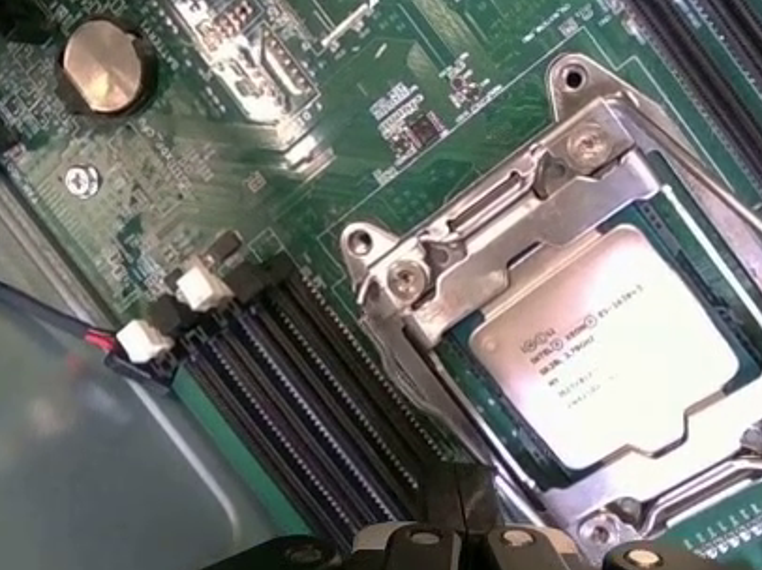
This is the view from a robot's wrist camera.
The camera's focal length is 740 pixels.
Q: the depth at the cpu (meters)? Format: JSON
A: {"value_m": 0.148}
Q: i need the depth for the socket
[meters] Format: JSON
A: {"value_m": 0.157}
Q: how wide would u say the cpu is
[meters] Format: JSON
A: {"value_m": 0.041}
